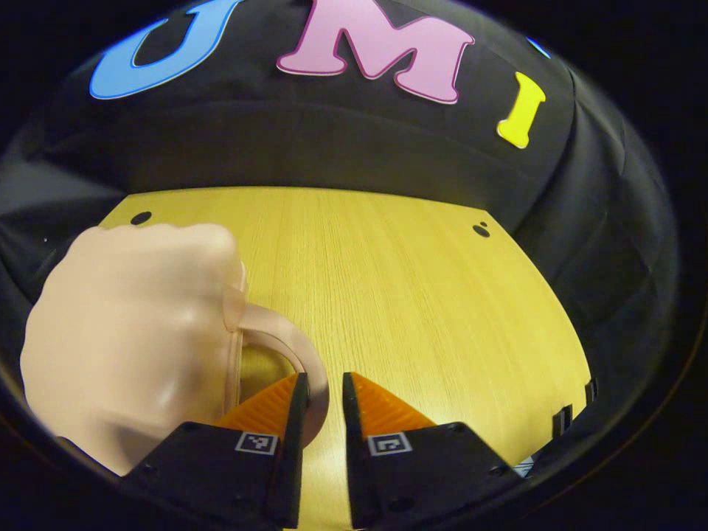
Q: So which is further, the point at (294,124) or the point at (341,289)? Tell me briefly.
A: My answer is the point at (294,124).
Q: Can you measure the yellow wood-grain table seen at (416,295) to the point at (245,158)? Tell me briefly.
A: About 44.4 centimetres, straight-line.
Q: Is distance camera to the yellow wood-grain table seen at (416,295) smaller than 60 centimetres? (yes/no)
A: yes
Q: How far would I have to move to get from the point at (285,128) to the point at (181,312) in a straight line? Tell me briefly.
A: Around 42.6 centimetres, point to point.
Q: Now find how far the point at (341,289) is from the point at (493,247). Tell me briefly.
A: Roughly 41.0 centimetres.
